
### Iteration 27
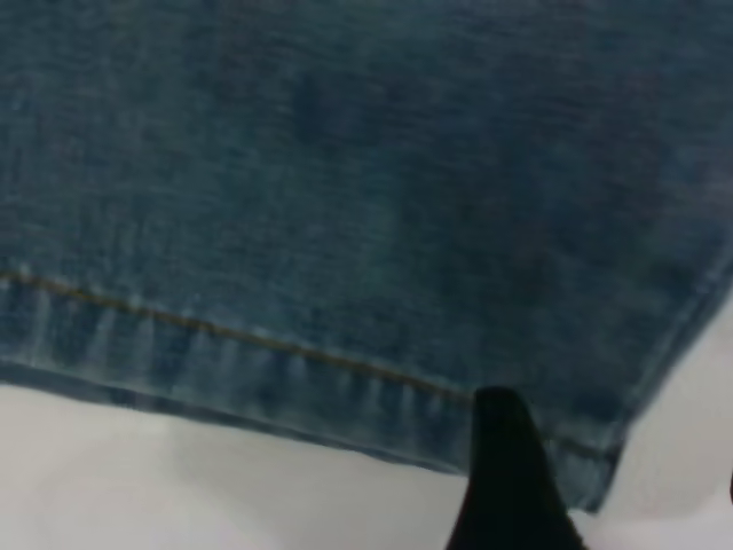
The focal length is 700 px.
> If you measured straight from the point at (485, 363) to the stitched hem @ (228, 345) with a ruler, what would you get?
About 5.3 cm.

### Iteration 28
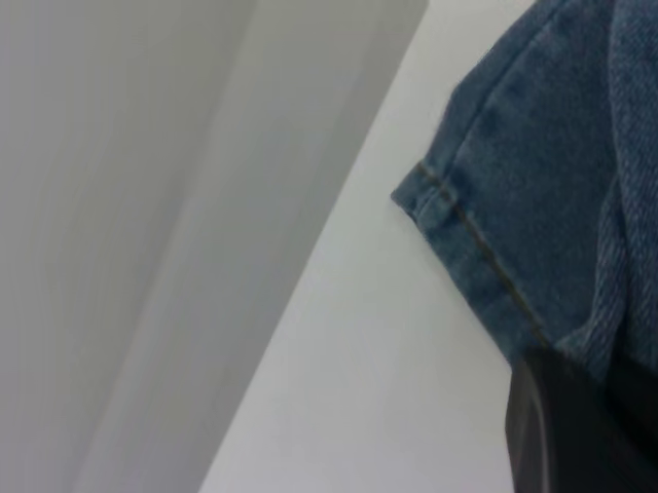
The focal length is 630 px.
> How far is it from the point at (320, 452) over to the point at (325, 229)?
It's about 8.9 cm.
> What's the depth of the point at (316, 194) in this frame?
About 26.7 cm from the camera.
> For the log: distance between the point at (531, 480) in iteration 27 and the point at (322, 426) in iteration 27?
approx 6.4 cm
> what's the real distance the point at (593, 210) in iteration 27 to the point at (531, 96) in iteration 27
About 2.5 cm, straight-line.
